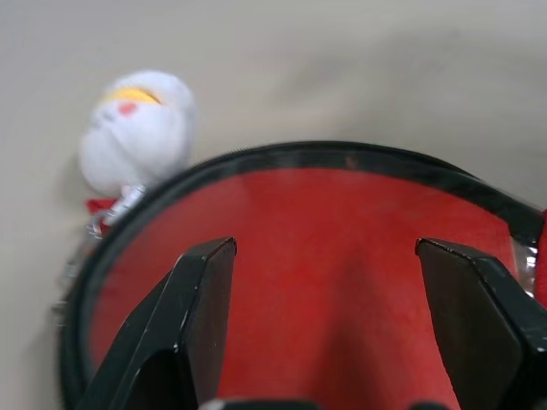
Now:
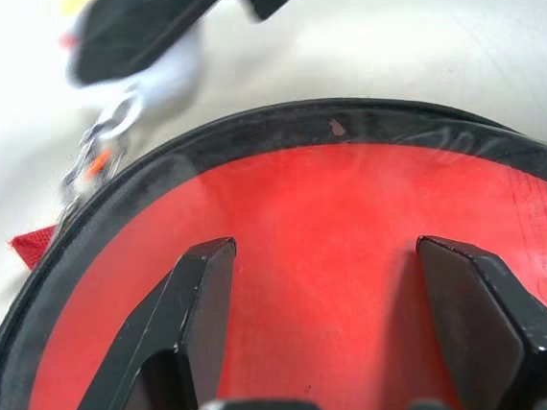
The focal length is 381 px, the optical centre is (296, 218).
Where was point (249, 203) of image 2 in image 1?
[273, 207]
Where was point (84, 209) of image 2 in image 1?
[151, 190]
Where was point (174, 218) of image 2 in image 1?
[215, 209]
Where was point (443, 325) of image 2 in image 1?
on the gripper
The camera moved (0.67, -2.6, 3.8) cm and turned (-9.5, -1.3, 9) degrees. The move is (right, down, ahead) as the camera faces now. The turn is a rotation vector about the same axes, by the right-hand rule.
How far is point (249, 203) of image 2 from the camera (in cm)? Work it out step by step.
Same point in image 1: (273, 207)
Lens distortion: small
Without the rotation = (273, 207) rotated by (9.5, 1.3, -9) degrees = (275, 146)
Parallax in y = 146 - 203 = -57 px
Pixels from centre = 146 - 218 = -72 px
Depth = (focal length * move down - pixels from centre * move ahead) / parallax = (381 * (-2.6) - (-72) * 3.8) / (-57) = (-990.6 - (-273.6)) / (-57) = -717 / (-57) = 12.6 cm
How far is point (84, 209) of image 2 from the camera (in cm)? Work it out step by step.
Same point in image 1: (151, 190)
Lens distortion: small
Without the rotation = (151, 190) rotated by (9.5, 1.3, -9) degrees = (150, 149)
Parallax in x = 150 - 84 = 66 px
Pixels from centre = 150 - 296 = -146 px
Depth = (focal length * move right - pixels from centre * move ahead) / parallax = (381 * 0.67 - (-146) * 3.8) / 66 = (255.27 - (-554.8)) / 66 = 810.07 / 66 = 12.3 cm
